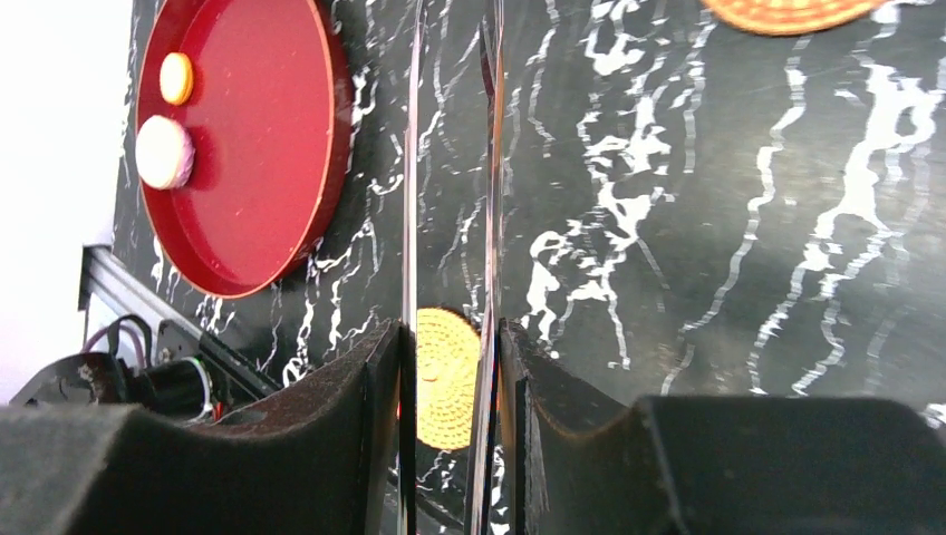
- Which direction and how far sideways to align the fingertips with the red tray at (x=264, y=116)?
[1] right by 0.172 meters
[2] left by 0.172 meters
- [2]
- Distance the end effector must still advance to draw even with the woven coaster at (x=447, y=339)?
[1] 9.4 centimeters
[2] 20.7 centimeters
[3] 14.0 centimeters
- [1]
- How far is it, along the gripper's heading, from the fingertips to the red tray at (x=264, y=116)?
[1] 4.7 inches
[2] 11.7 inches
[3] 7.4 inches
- [2]
